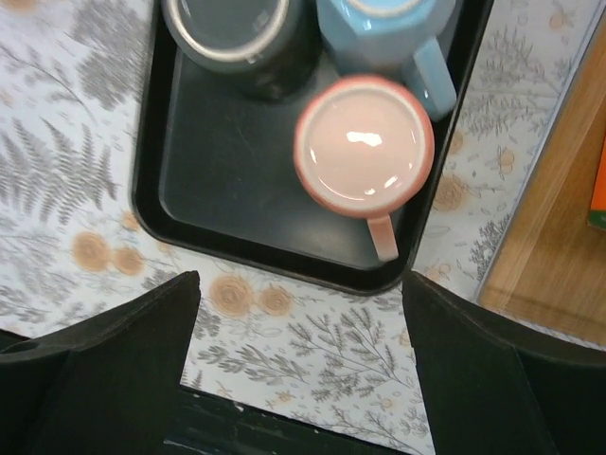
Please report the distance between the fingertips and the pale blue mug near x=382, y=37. 12.8 cm
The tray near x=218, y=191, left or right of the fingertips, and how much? Left 7.3 cm
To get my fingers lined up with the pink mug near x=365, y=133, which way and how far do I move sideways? Right 3.6 cm
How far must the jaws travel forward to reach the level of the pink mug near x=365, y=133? 9.6 cm
